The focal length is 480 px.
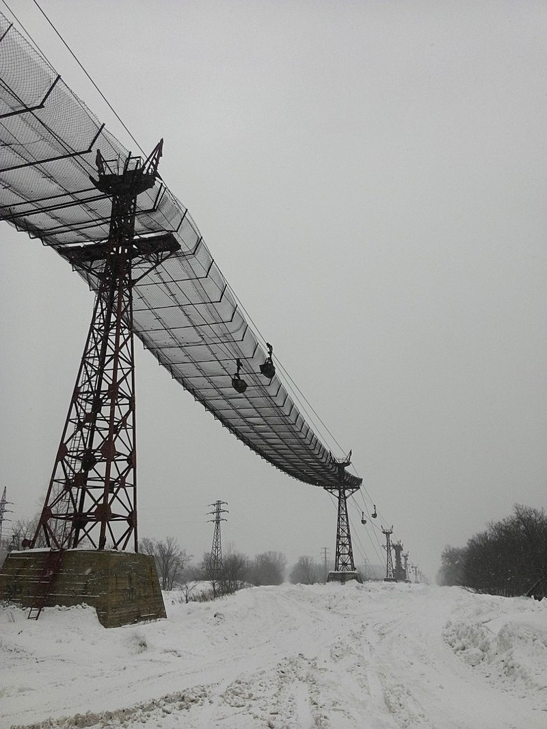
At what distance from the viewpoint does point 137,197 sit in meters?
14.0

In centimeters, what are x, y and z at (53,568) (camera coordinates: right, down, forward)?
(-506, 469, 1102)

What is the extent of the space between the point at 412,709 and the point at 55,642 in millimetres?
6477

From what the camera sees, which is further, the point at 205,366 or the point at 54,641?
the point at 205,366

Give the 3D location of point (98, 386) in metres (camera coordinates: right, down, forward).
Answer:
(-4.94, 0.61, 13.55)

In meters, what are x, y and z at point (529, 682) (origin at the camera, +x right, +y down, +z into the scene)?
(3.73, 4.64, 6.98)

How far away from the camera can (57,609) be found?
412 inches

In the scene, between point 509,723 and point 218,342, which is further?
point 218,342

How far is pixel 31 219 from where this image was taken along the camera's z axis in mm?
13992

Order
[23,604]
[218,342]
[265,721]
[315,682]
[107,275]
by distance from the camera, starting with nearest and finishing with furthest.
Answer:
[265,721] → [315,682] → [23,604] → [107,275] → [218,342]

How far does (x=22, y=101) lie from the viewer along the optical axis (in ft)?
33.6

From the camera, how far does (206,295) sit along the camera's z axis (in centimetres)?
1703

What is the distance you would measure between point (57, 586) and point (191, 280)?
989cm

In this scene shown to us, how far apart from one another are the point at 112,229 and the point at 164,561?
176 ft

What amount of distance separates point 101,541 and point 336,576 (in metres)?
29.5

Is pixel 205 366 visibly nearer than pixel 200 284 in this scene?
No

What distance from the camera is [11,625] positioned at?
9.38 m

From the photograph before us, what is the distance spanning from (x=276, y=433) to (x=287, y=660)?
19612mm

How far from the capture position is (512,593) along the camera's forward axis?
3934 cm

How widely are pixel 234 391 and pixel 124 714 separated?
18.6 meters

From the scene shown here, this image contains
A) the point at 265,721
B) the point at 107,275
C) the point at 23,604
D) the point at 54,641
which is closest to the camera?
the point at 265,721

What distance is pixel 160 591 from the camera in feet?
42.1

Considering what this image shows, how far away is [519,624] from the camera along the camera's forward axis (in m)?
8.98
